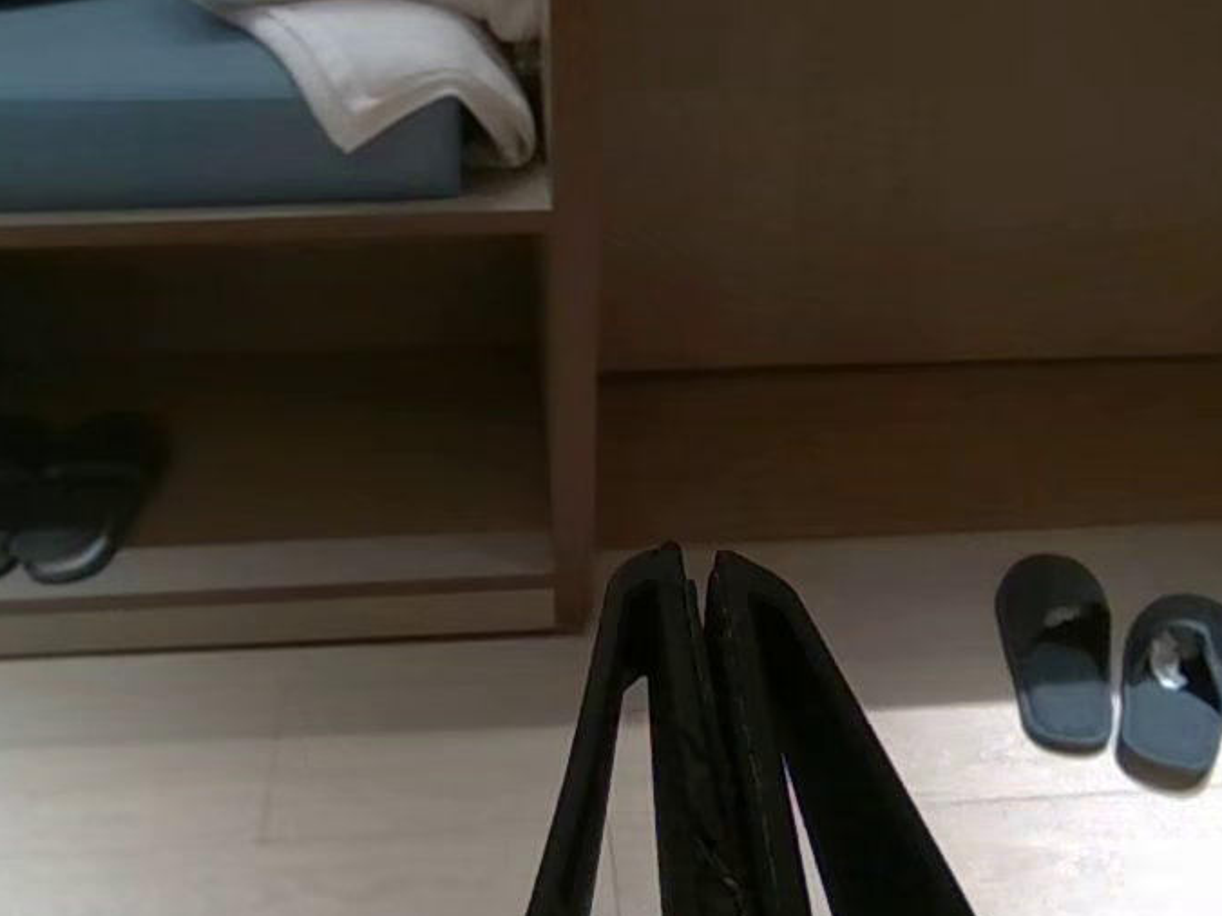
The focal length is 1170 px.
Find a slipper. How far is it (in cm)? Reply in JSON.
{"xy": [1049, 592], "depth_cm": 116.3}
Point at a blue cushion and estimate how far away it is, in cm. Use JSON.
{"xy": [84, 100], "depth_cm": 85.6}
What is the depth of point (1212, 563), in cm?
126.9
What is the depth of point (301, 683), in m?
1.116
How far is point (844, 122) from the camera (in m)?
1.402
